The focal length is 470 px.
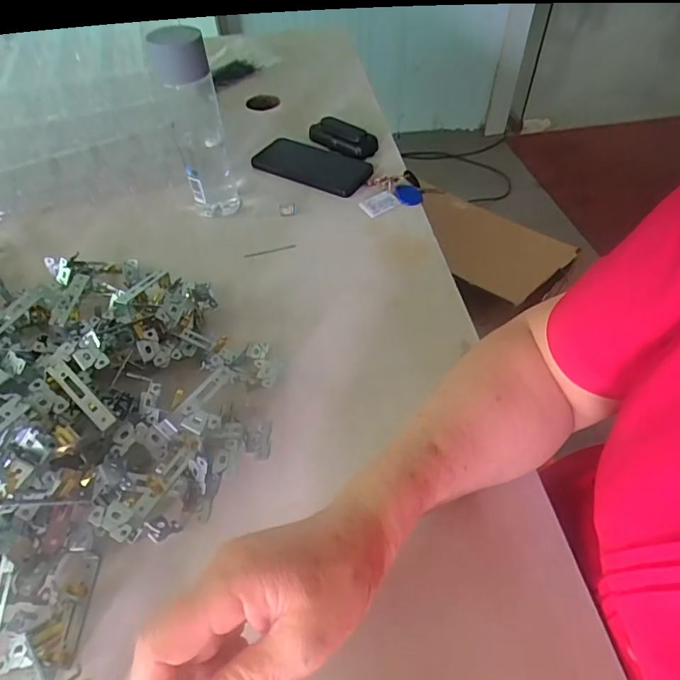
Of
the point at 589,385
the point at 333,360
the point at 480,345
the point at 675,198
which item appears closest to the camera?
the point at 675,198

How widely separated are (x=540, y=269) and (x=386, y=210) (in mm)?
1111

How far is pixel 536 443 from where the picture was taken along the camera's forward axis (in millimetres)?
350

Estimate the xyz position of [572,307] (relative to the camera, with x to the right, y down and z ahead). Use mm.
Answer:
(167, -24, 339)

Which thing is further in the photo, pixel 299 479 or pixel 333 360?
pixel 333 360

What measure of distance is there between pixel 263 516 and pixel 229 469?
45 mm

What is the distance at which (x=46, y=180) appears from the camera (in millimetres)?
605

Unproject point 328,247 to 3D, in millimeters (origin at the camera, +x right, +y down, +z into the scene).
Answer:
(-14, -111, 564)

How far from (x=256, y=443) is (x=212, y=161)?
1.193 feet

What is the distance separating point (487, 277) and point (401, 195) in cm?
102.1

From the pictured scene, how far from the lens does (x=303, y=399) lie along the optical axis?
439mm

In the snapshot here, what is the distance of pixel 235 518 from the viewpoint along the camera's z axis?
36.6 centimetres

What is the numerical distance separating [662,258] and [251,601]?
0.276 m

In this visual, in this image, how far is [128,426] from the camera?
38.4 centimetres

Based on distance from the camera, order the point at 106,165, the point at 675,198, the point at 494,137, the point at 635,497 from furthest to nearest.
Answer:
the point at 494,137 → the point at 106,165 → the point at 675,198 → the point at 635,497

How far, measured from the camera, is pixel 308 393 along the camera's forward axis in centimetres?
44.2

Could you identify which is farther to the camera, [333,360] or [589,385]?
[333,360]

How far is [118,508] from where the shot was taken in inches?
12.75

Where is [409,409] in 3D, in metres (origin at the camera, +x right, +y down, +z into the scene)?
(0.063, 0.063, 0.429)

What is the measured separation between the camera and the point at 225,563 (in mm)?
228

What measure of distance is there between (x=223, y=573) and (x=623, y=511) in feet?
0.664

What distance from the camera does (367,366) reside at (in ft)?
1.518
